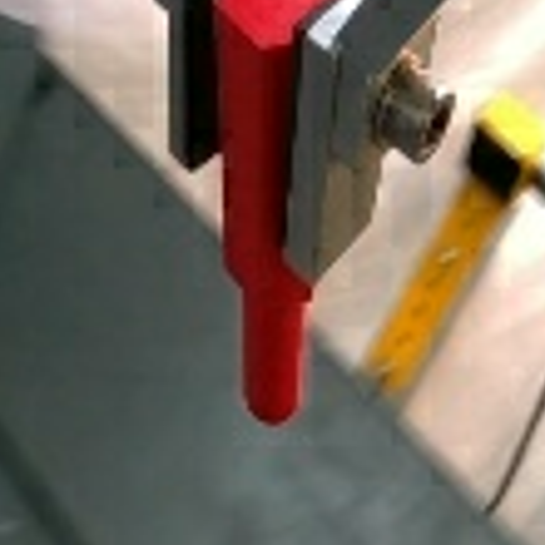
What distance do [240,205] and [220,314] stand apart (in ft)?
1.393

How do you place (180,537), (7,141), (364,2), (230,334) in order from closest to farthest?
1. (364,2)
2. (180,537)
3. (230,334)
4. (7,141)

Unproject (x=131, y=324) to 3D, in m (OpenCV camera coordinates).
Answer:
(-0.102, 0.028, 0.555)

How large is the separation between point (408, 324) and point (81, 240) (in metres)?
0.249

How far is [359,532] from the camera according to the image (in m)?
0.502

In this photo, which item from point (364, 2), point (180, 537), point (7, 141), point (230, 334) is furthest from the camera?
point (7, 141)

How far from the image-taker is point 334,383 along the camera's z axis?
0.547 metres

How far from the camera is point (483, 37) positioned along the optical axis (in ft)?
1.933

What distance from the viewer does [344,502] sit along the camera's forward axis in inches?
20.11

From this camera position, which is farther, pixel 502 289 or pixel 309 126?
pixel 502 289

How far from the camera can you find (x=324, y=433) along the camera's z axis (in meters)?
0.530

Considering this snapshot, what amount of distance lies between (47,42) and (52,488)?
344mm

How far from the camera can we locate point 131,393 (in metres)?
0.533

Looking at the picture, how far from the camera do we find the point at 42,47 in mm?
656

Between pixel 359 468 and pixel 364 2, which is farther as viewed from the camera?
pixel 359 468

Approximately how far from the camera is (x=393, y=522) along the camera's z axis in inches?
19.95

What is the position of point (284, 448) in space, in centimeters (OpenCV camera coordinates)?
(0.8, 9.0, 52.4)

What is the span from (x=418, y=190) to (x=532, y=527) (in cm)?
20.3

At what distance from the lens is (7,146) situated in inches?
23.75

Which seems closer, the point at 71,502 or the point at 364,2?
the point at 364,2

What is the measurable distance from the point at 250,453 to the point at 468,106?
9.91 inches

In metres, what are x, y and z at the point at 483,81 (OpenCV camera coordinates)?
(0.154, -0.104, 0.588)

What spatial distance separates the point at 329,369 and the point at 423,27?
455mm
